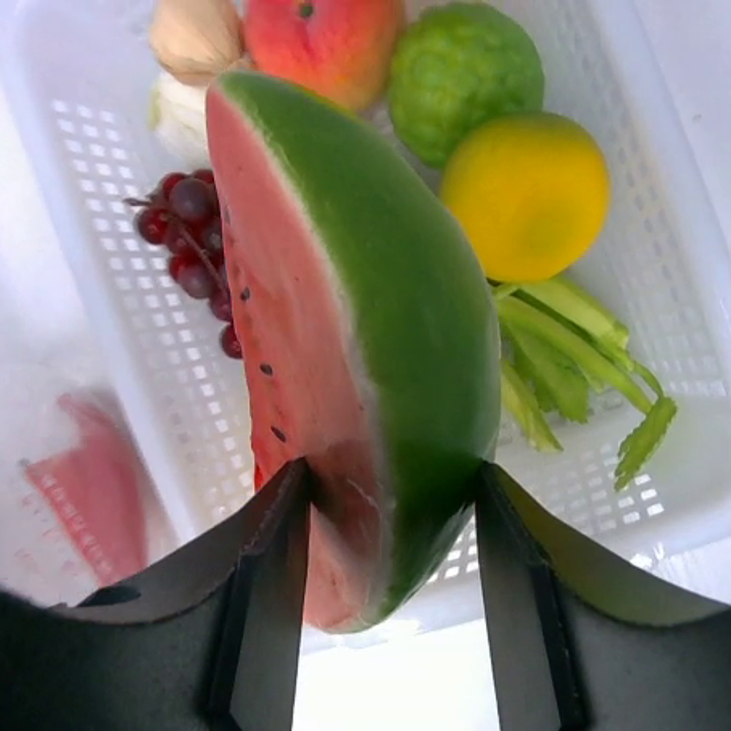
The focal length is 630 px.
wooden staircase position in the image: Not in frame.
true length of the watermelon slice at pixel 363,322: 4.1 inches.
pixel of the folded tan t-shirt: Can't see any folded tan t-shirt.
